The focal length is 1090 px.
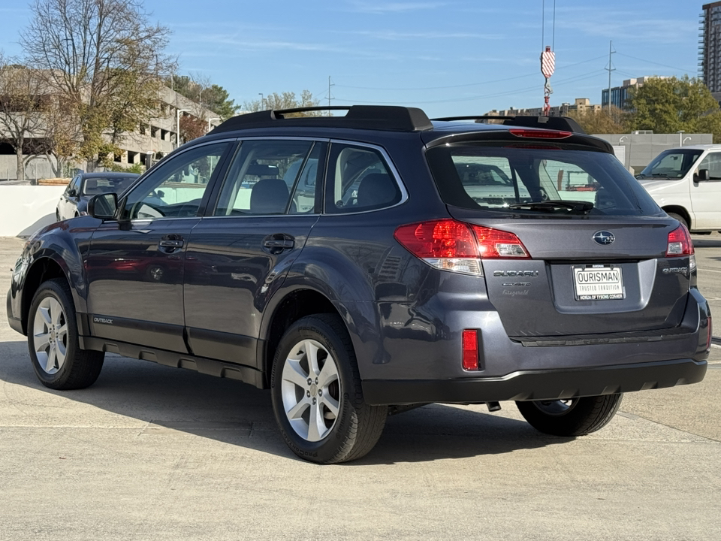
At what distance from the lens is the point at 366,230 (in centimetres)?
532

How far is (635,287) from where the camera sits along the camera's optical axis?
5.36m

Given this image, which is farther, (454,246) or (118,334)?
(118,334)

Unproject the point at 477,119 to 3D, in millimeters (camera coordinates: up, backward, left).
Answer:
(872, -6293, -676)

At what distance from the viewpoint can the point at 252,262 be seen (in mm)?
5906

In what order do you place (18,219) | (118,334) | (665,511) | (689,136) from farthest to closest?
(689,136), (18,219), (118,334), (665,511)

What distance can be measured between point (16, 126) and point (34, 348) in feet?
191

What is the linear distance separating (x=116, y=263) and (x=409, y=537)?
3382 mm

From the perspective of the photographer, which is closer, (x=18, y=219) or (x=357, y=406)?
(x=357, y=406)

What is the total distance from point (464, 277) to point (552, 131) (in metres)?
1.18

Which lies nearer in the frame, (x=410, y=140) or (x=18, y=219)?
(x=410, y=140)

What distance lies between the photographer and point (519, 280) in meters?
5.04

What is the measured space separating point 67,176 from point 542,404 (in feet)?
210

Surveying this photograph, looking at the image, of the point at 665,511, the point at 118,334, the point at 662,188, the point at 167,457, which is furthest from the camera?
the point at 662,188

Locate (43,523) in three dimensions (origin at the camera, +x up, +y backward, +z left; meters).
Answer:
(-1.04, -4.46, 1.30)

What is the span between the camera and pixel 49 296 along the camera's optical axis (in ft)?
25.0

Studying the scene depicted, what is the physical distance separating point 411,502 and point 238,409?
2.44 metres

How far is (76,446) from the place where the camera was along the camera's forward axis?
5.90 metres

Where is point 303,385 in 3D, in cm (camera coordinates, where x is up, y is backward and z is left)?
(-60, -564, 29)

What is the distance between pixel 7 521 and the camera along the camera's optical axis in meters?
4.49

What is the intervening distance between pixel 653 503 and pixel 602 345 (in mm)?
769

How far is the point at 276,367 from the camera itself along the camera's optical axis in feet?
18.9

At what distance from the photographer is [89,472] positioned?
5328 millimetres
